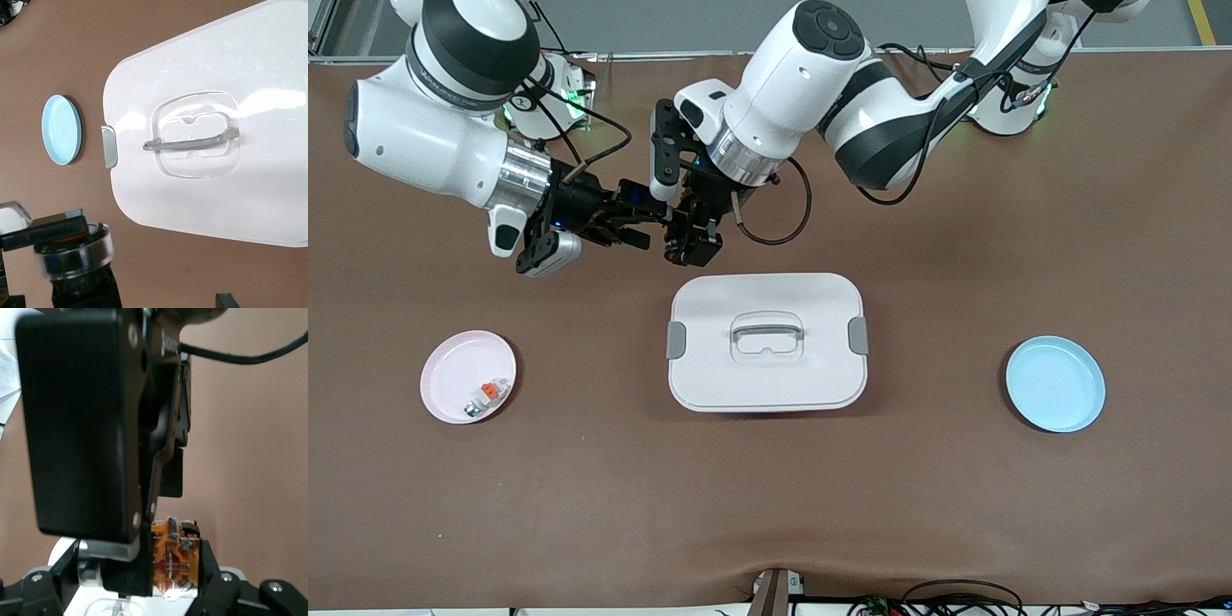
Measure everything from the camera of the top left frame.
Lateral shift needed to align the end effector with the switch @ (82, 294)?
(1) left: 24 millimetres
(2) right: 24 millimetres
1
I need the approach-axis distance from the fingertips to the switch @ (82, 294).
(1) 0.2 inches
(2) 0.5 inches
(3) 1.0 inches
3
